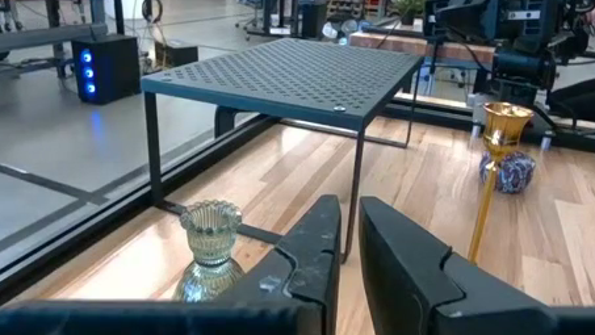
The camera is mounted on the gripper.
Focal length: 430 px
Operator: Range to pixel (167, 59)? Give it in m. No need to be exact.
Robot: 3.55 meters.
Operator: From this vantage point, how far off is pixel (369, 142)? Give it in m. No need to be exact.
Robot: 0.64 meters.
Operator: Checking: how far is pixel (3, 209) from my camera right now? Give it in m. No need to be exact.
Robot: 1.99 meters.
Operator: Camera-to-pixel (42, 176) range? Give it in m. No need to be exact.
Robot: 2.27 meters.
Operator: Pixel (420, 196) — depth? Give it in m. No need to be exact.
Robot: 0.50 meters.
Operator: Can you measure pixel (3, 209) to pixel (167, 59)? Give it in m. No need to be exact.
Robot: 1.92 meters.
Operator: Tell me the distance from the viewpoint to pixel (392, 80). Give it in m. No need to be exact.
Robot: 0.44 meters.
